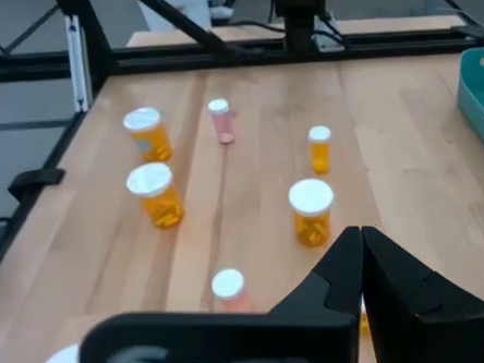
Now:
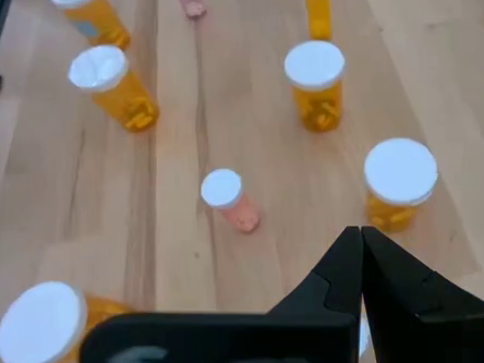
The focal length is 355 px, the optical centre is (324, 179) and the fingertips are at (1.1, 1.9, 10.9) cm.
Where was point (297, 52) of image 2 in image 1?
[299, 186]
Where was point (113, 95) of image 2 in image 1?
[156, 200]
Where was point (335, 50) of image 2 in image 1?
[327, 188]
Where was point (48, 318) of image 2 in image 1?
out of view
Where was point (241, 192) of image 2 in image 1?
[242, 288]
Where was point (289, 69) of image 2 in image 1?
[292, 198]
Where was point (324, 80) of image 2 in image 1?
[316, 209]
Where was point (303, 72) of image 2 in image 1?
[302, 202]
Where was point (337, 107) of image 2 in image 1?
[325, 228]
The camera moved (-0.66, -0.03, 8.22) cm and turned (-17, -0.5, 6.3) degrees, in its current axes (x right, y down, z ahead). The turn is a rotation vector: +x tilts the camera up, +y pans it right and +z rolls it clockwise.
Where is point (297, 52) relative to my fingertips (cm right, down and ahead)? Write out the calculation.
Match in image 1: (299, 186)
Lens distortion: small
Corrected for the turn = (299, 186) rotated by (17, 0.5, -6.3) degrees = (296, 81)
Parallax in y = 81 - 52 = 29 px
Pixels from centre = 81 - 179 = -98 px
Depth = (focal length * move down - pixels from centre * move ahead) / parallax = (355 * (-0.03) - (-98) * 8.22) / 29 = (-10.65 - (-805.56)) / 29 = 794.91 / 29 = 27.4 cm
Right of the camera = (x - centre x) * depth / focal length = (297 - 324) * 27.4 / 355 = -2.1 cm
Down from the camera = (y - centre y) * depth / focal length = (52 - 179) * 27.4 / 355 = -9.8 cm
From the fingertips = (right, down, depth) - fingertips = (-2.1, -9.8, 27.4) - (1.1, 1.9, 10.9) = (-3.2, -11.7, 16.5) cm
Is that point where the fingertips would close? no
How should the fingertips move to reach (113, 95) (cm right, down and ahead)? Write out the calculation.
Match in image 1: (156, 200)
Lens distortion: small
Corrected for the turn = (156, 200) rotated by (17, 0.5, -6.3) degrees = (154, 112)
Parallax in x = 154 - 113 = 41 px
Pixels from centre = 154 - 324 = -170 px
Depth = (focal length * move right - pixels from centre * move ahead) / parallax = (355 * (-0.66) - (-170) * 8.22) / 41 = (-234.3 - (-1397.4)) / 41 = 1163.1 / 41 = 28.4 cm
Right of the camera ≈ -17.0 cm
Down from the camera ≈ -6.8 cm
From the fingertips = (right, down, depth) - fingertips = (-17.0, -6.8, 28.4) - (1.1, 1.9, 10.9) = (-18.1, -8.7, 17.5) cm
Is that point where the fingertips would close? no
